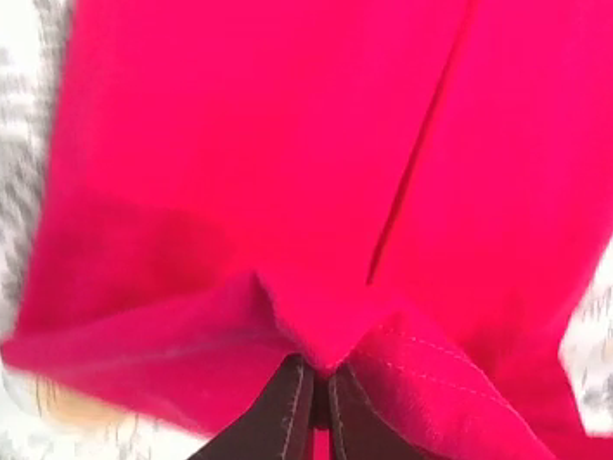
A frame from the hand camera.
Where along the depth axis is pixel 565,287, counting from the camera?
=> 0.280 metres
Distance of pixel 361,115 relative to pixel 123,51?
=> 0.075 metres
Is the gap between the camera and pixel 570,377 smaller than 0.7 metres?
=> yes
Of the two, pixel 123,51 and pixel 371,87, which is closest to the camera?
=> pixel 123,51
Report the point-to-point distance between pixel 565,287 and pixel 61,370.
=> 0.199 metres
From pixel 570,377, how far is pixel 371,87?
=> 0.177 metres
